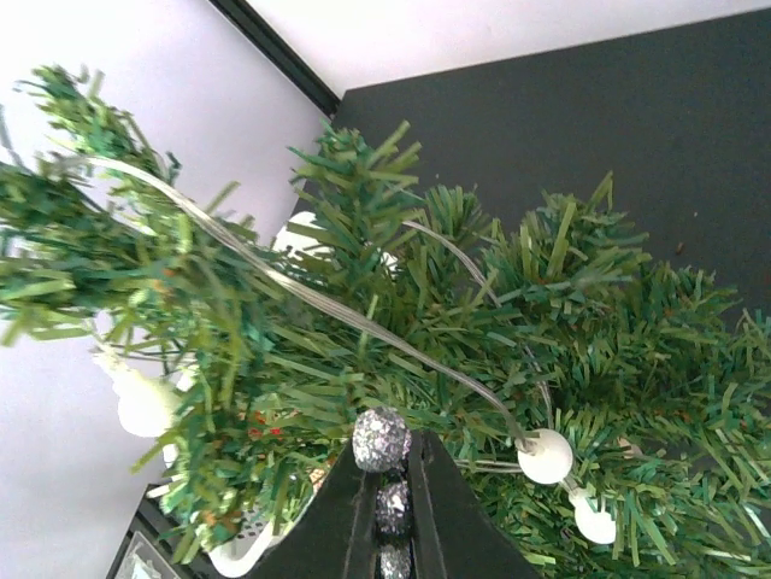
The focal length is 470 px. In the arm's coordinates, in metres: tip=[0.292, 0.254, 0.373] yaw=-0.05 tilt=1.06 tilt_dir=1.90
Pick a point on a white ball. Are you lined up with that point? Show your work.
White ball: pixel (549, 463)
Where the gripper would land if lowered straight down: (652, 521)
Gap right in the picture: about 0.015 m (measured in the arm's xy plane; from this camera angle, the point appears left of the landing spot)
Gap up in the picture: about 0.004 m
Picture right, in the arm's axes = (cos(yaw), sin(yaw)) = (cos(-0.05), sin(-0.05)) = (0.999, -0.050)
Picture up, in the arm's axes = (-sin(yaw), cos(yaw)) = (0.050, 0.999)
Move = gap right * picture right + gap up * picture up = 0.015 * (0.999, -0.050) + 0.004 * (0.050, 0.999) = (0.015, 0.003) m
Goal = tip + move = (0.292, 0.254) + (0.015, 0.003) = (0.307, 0.257) m
Distance to move = sqrt(0.015^2 + 0.003^2) = 0.015 m
Lined up (within 0.02 m)? 0.015 < 0.02, so yes
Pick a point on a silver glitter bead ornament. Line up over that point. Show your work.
Silver glitter bead ornament: pixel (381, 433)
Where the gripper would land if lowered straight down: (652, 521)
Gap right in the picture: about 0.013 m (measured in the arm's xy plane; from this camera angle, the point appears left of the landing spot)
Gap up in the picture: about -0.001 m
Picture right, in the arm's axes = (cos(yaw), sin(yaw)) = (cos(-0.05), sin(-0.05)) = (0.999, -0.050)
Picture up, in the arm's axes = (-sin(yaw), cos(yaw)) = (0.050, 0.999)
Move = gap right * picture right + gap up * picture up = 0.013 * (0.999, -0.050) + (-0.001) * (0.050, 0.999) = (0.013, -0.002) m
Goal = tip + move = (0.292, 0.254) + (0.013, -0.002) = (0.305, 0.252) m
Distance to move = sqrt(0.013^2 + (-0.002)^2) = 0.013 m
Lined up already (within 0.02 m)? 0.013 < 0.02, so yes
